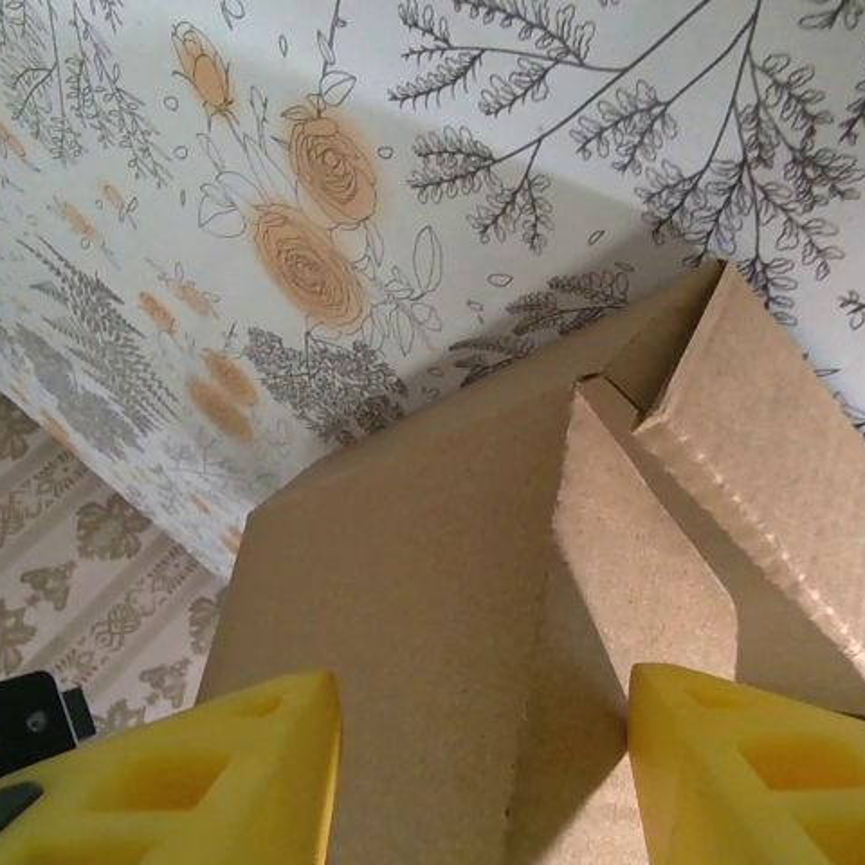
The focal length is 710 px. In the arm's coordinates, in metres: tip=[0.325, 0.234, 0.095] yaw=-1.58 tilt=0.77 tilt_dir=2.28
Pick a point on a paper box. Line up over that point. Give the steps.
Paper box: at (653, 491)
Spot straight below the gripper: (564, 584)
Gap right in the image: about 0.002 m
Gap up in the image: about -0.005 m, after correcting for the viewing angle (in raw pixels, the point is above the landing spot)
Image right, in the arm's axes = (cos(yaw), sin(yaw)) = (cos(-1.58), sin(-1.58)) = (-0.009, -1.000)
Image up, in the arm's axes = (-sin(yaw), cos(yaw)) = (1.000, -0.009)
Move = gap right * image right + gap up * image up = 0.002 * (-0.009, -1.000) + (-0.005) * (1.000, -0.009) = (-0.005, -0.002) m
New position = tip + move = (0.325, 0.234) + (-0.005, -0.002) = (0.320, 0.232) m
Distance to move = sqrt((-0.005)^2 + (-0.002)^2) = 0.005 m
Lined up before moving (within 0.02 m)? 0.005 < 0.02, so yes
